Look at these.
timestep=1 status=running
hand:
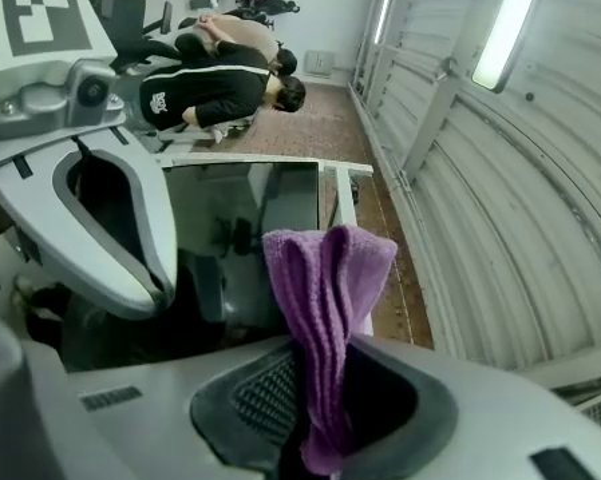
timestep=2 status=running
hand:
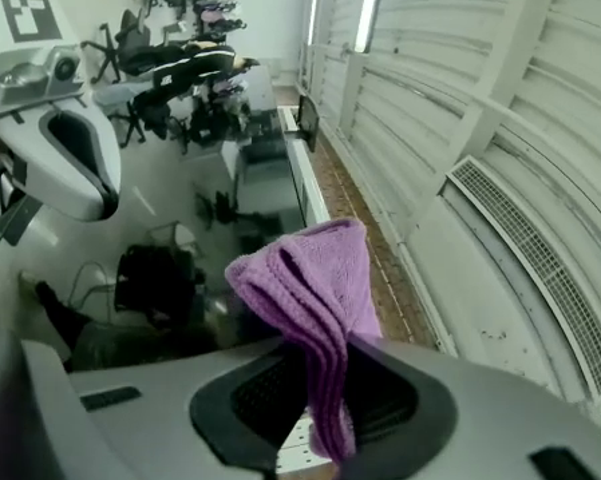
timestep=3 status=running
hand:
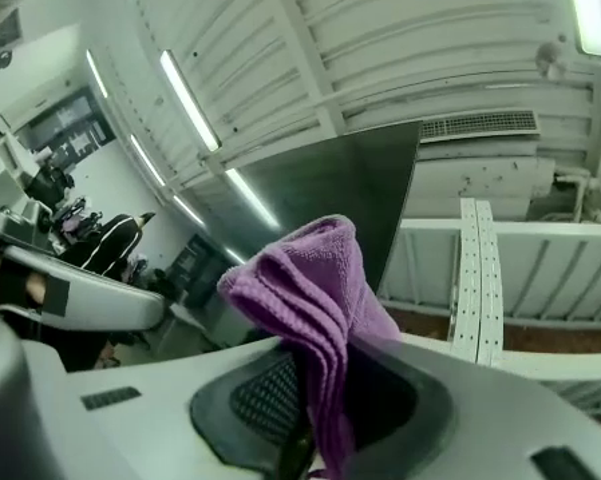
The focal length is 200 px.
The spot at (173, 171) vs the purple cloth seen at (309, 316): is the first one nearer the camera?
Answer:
No
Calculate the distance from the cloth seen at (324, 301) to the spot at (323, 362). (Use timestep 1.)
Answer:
1.1 in
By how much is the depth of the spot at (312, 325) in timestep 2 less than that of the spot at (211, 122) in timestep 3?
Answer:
88.1 in
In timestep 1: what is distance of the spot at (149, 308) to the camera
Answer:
3.2 in
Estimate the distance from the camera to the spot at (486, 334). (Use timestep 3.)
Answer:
11.2 in
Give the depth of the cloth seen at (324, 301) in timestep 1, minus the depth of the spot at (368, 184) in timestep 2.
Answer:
-67.4 in
